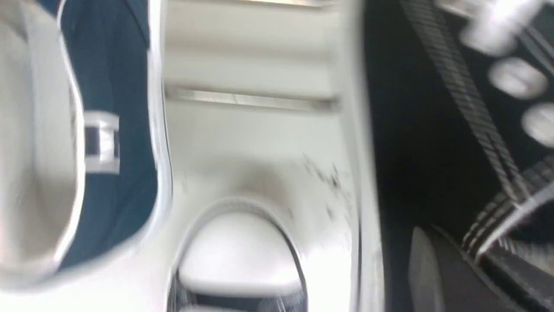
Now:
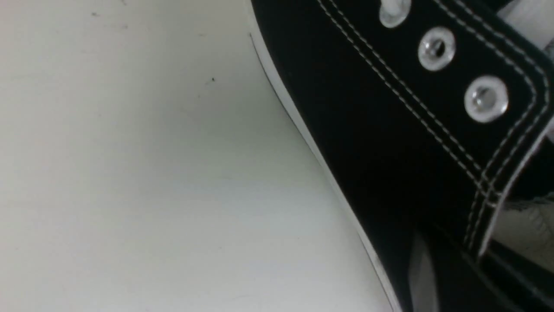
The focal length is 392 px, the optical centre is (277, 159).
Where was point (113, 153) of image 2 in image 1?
out of view
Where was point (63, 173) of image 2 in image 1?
out of view
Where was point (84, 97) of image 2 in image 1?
out of view
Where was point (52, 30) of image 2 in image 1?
out of view
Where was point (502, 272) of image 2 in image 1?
on the gripper
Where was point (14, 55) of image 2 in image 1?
out of view
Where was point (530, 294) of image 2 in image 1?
on the gripper
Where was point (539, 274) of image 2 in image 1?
on the gripper
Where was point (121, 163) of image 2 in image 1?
out of view
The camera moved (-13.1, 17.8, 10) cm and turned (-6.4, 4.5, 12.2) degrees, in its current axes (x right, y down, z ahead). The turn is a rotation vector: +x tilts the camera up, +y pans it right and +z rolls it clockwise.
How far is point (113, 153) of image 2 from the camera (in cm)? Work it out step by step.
In image 1: out of view, so can't triangulate
Depth ≈ 16.5 cm
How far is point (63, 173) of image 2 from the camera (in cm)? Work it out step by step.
In image 1: out of view, so can't triangulate
Depth ≈ 16.4 cm
